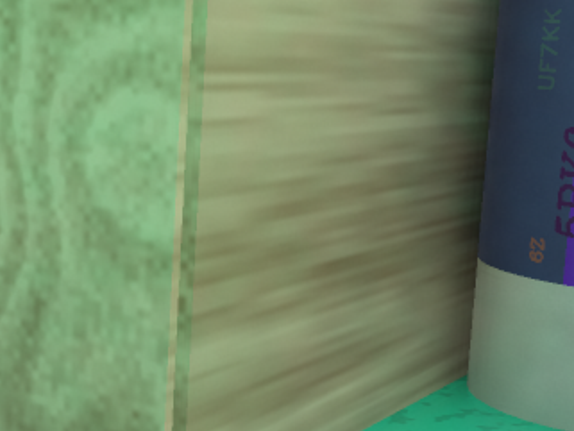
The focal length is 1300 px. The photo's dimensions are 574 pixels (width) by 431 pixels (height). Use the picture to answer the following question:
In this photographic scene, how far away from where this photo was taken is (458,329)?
406 mm

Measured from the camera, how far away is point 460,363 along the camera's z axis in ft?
1.35

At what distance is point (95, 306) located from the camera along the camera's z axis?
0.897ft

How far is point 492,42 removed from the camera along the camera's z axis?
0.40 metres

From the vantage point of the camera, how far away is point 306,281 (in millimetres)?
310

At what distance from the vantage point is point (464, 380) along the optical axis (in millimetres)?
413

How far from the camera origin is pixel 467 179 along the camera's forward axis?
39.7cm

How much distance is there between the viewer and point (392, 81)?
340mm
